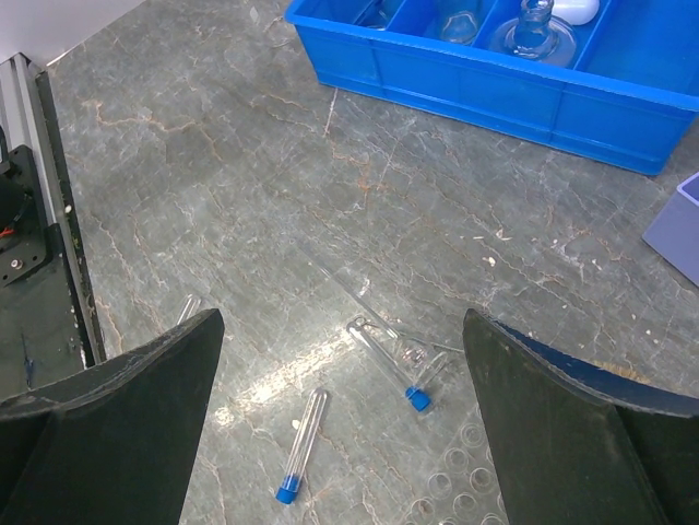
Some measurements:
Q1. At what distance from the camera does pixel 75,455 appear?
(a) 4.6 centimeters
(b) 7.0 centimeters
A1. b

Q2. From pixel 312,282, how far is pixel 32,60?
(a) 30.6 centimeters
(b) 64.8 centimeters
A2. b

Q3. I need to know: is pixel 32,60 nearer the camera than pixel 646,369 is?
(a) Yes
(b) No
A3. b

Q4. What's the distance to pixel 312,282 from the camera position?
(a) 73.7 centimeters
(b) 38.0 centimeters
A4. b

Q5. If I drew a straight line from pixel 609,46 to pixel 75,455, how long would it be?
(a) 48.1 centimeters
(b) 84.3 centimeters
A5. a

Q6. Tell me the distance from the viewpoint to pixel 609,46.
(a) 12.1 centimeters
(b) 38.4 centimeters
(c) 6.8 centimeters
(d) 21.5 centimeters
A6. b

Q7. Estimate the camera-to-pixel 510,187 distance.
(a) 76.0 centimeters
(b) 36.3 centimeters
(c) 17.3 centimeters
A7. b

